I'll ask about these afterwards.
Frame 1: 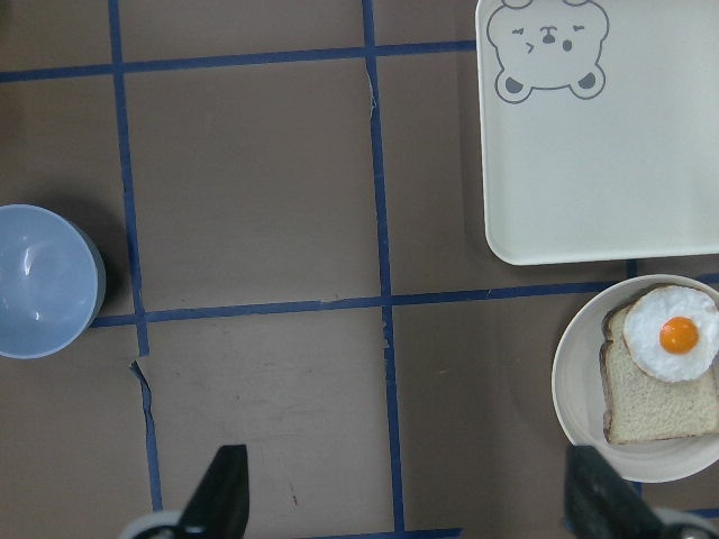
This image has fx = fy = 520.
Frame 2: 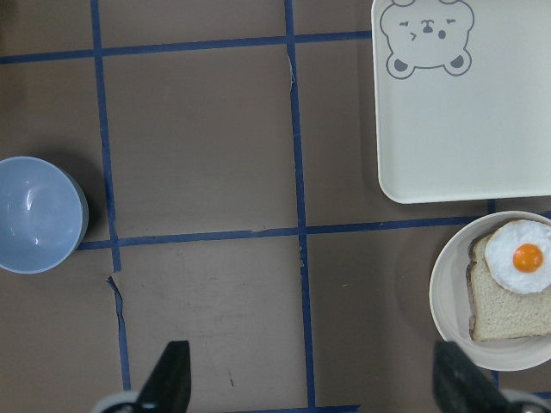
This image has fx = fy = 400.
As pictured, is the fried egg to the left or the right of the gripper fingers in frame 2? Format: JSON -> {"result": "right"}
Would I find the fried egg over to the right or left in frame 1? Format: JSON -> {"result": "right"}
